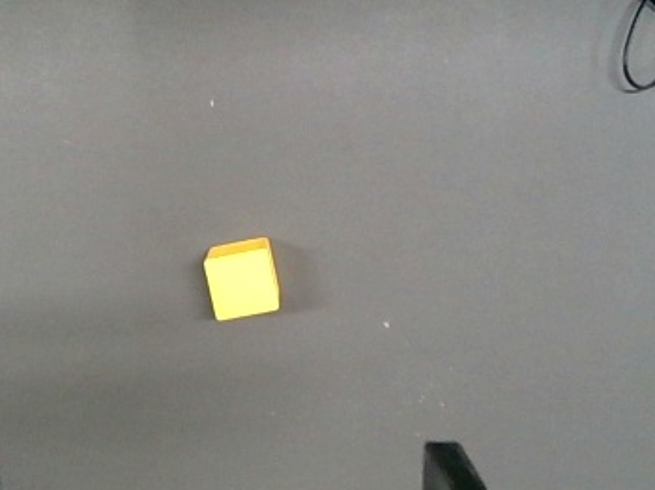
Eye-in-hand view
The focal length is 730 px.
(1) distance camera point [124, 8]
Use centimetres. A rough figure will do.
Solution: 56 centimetres
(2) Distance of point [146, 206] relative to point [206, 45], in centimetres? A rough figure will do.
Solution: 14 centimetres
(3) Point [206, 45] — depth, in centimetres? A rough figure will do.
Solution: 57 centimetres
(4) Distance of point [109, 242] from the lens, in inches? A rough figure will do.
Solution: 24 inches
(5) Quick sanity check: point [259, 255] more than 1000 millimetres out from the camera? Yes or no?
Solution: No
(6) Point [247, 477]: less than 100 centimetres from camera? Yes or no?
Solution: Yes
